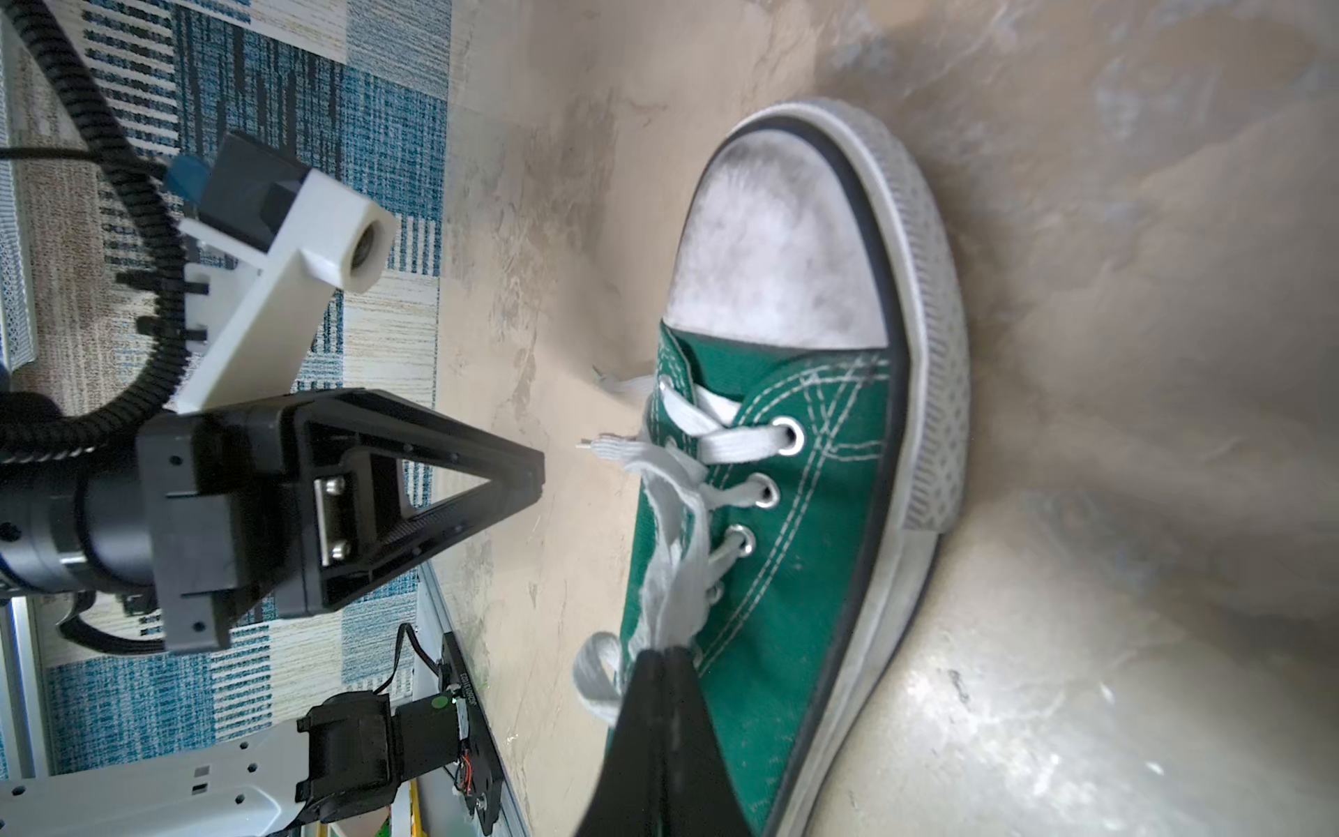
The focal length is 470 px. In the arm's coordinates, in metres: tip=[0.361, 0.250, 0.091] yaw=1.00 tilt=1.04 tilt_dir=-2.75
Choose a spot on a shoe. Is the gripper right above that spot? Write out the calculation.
Shoe: pixel (797, 455)
Where the gripper would land: (797, 629)
Offset right in the picture ≈ 0.005 m
Offset up in the picture ≈ 0.042 m
Picture right, in the arm's axes = (cos(yaw), sin(yaw)) = (cos(1.00), sin(1.00)) = (0.540, 0.841)
Picture up, in the arm's axes = (-sin(yaw), cos(yaw)) = (-0.841, 0.540)
Move = offset right * picture right + offset up * picture up = 0.005 * (0.540, 0.841) + 0.042 * (-0.841, 0.540) = (-0.033, 0.027) m
Goal = tip + move = (0.361, 0.250) + (-0.033, 0.027) = (0.328, 0.277) m
Distance to move = sqrt((-0.033)^2 + 0.027^2) = 0.043 m
Lined up (within 0.02 m)? 0.043 >= 0.02, so no
